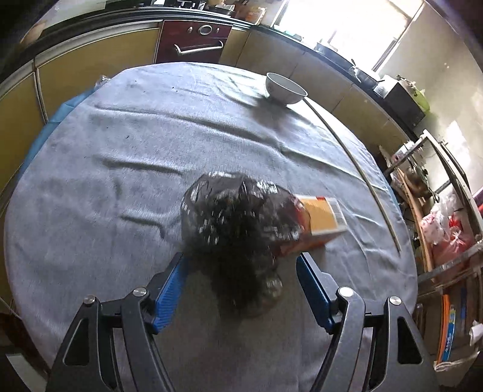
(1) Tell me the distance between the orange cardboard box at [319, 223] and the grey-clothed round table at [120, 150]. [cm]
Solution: 25.4 cm
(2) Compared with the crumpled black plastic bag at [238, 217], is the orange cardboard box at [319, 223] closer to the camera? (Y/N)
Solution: N
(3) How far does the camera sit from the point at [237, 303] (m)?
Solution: 0.140 m
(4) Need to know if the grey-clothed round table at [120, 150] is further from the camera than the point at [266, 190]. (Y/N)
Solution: Y
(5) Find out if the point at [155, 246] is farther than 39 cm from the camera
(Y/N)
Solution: N
